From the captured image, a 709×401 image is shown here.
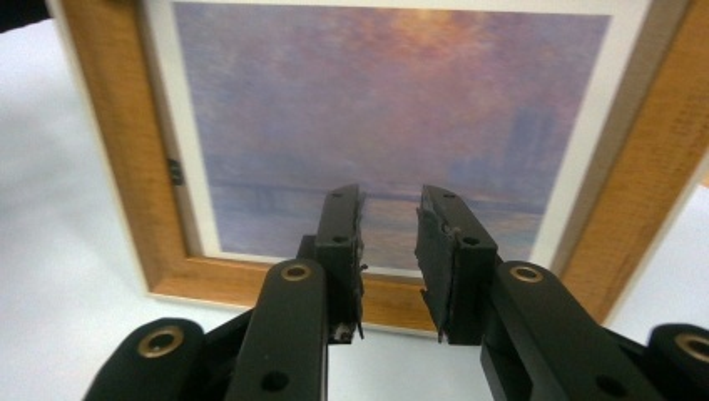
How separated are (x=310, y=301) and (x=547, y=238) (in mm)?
148

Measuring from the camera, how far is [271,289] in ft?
0.219

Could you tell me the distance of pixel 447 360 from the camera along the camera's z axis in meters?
0.198

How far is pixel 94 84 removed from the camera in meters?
0.153

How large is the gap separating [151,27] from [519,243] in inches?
7.43

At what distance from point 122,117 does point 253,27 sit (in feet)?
0.244

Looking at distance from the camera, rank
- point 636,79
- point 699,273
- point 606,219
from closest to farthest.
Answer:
point 636,79, point 606,219, point 699,273

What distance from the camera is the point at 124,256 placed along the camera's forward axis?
23.3 cm

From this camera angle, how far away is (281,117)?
0.535 ft

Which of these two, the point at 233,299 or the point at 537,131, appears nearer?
the point at 537,131

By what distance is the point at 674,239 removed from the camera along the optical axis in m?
0.246

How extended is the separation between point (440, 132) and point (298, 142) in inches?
2.52

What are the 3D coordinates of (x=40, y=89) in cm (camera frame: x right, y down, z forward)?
(-28.8, -10.2, 33.2)

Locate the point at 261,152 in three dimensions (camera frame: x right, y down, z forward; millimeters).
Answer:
(-44, -22, 173)

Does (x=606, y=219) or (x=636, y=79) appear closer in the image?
(x=636, y=79)

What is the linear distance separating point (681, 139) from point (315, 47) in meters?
0.145

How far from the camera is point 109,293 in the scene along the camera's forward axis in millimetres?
218

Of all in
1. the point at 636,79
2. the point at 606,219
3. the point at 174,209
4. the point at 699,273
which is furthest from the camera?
the point at 699,273

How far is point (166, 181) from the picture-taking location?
18.5cm

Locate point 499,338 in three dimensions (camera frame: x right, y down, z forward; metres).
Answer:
(0.028, 0.027, 0.069)

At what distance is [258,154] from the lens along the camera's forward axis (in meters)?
0.174

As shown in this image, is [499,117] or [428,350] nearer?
[499,117]

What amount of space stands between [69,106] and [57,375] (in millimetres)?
238
